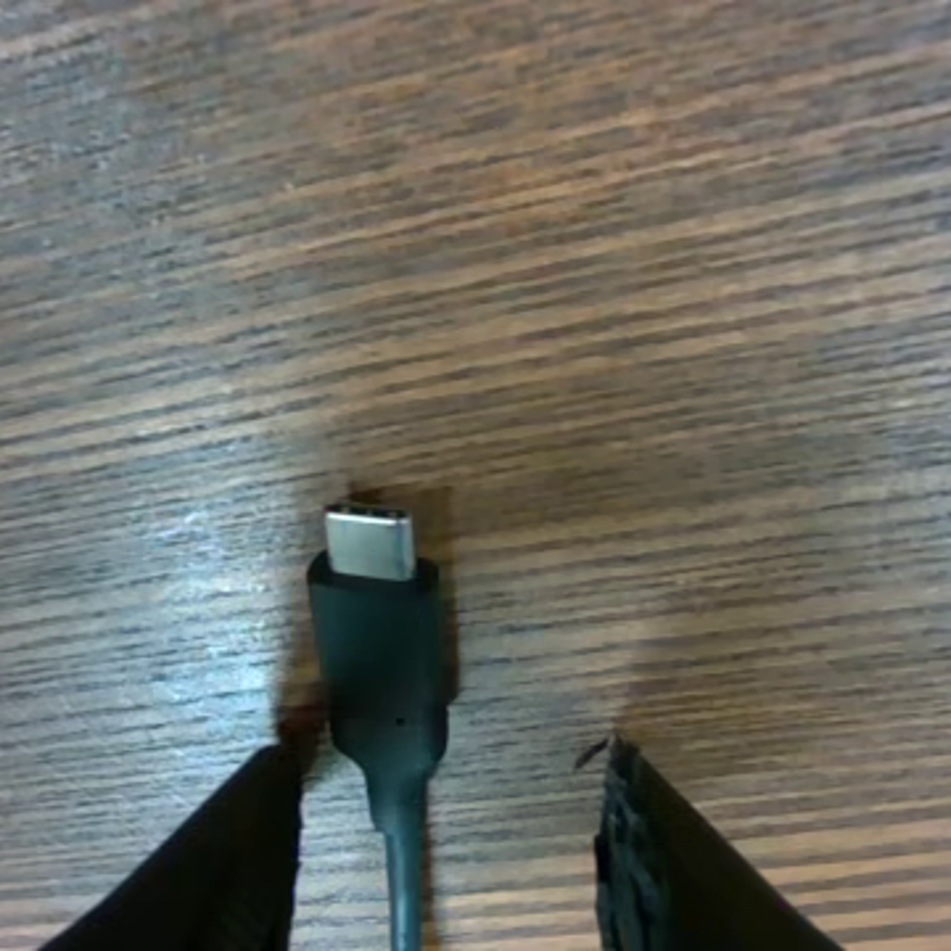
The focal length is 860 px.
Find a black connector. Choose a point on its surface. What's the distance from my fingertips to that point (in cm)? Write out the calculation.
Where the fingertips would meet: at (448, 788), depth ≈ 9.5 cm
Black connector: at (373, 595), depth ≈ 8.0 cm
Forward = object depth - fingertip depth = 8.0 - 9.5 = -1.5 cm
Right of the fingertips ≈ -0.7 cm
Down from the fingertips ≈ -2.3 cm
Total distance = sqrt(forward^2 + right^2 + down^2) = sqrt((-1.5)^2 + (-0.7)^2 + (-2.3)^2) = 2.8 cm
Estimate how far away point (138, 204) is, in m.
0.068
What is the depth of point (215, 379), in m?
0.075
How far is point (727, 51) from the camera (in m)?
0.059
